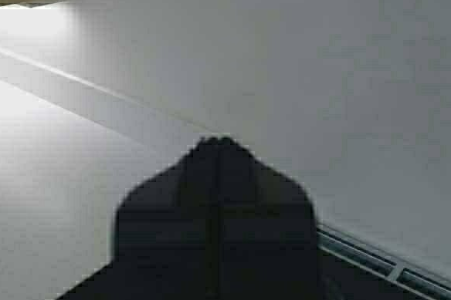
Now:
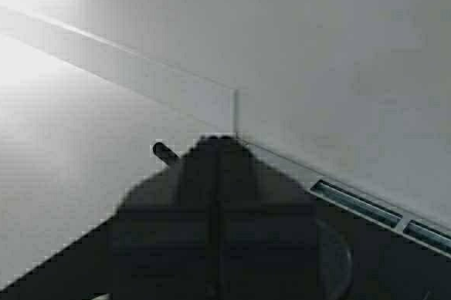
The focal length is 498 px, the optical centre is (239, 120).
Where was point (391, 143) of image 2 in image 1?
[384, 192]
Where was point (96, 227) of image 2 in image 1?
[90, 276]
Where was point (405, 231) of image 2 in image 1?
[398, 280]
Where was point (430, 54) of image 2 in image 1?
[419, 105]
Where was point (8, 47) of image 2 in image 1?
[8, 94]
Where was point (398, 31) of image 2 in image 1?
[388, 83]
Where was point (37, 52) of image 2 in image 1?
[36, 99]
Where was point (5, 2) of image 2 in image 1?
[6, 51]
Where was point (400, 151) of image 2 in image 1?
[393, 200]
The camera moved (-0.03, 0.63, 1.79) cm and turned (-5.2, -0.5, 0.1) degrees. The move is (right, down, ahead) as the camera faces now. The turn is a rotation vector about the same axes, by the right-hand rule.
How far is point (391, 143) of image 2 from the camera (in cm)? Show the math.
Same point in image 1: (384, 192)
Lens distortion: small
Corrected for the turn = (384, 192) rotated by (5.2, 0.5, -0.1) degrees = (388, 146)
Disparity in x = 388 - 391 = -3 px, too small to triangulate
Depth ≈ 80.8 cm
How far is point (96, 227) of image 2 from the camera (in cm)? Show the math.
Same point in image 1: (90, 276)
Lens distortion: small
Corrected for the turn = (90, 276) rotated by (5.2, 0.5, -0.1) degrees = (98, 228)
Disparity in x = 98 - 96 = 2 px, too small to triangulate
Depth ≈ 76.5 cm
